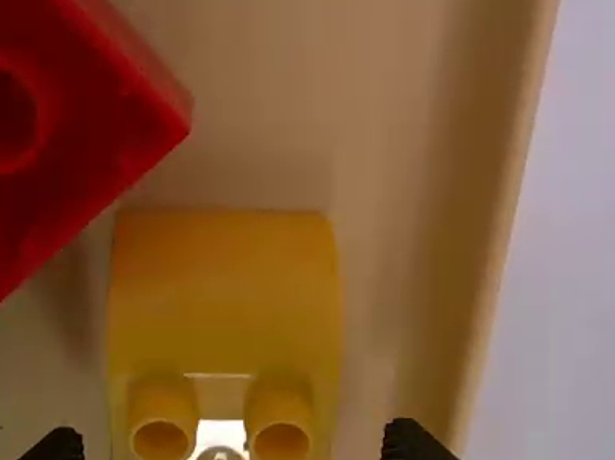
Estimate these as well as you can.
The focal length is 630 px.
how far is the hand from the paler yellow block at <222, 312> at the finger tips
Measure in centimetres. 2.7 centimetres.
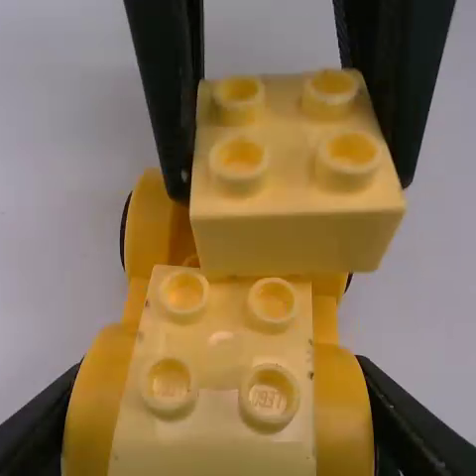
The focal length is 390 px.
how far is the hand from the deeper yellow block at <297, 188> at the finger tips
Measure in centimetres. 5.5 centimetres.
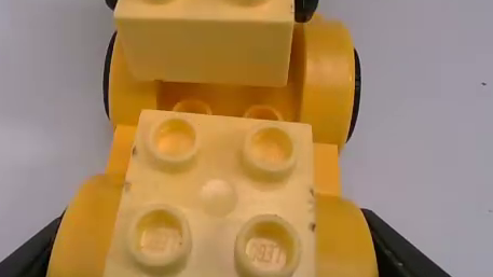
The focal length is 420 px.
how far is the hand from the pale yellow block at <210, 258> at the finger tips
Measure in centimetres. 3.3 centimetres.
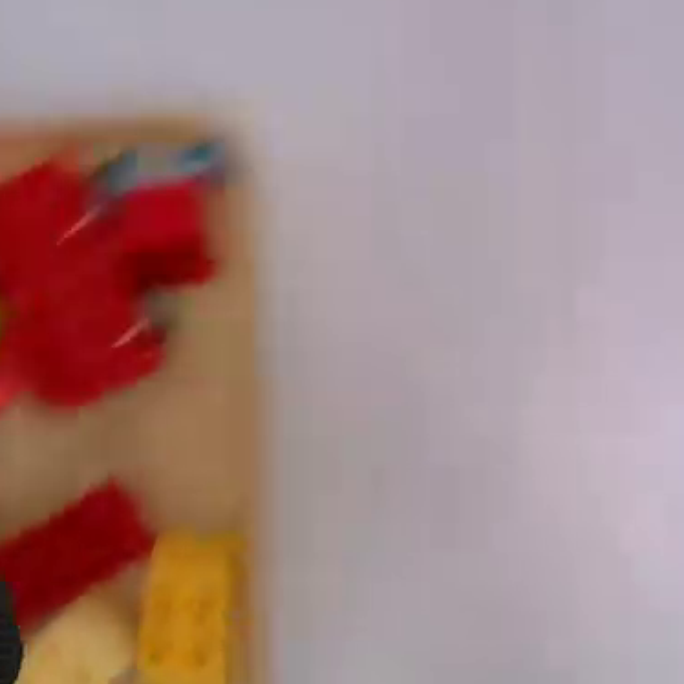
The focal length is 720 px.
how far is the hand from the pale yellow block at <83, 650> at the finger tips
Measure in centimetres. 21.8 centimetres.
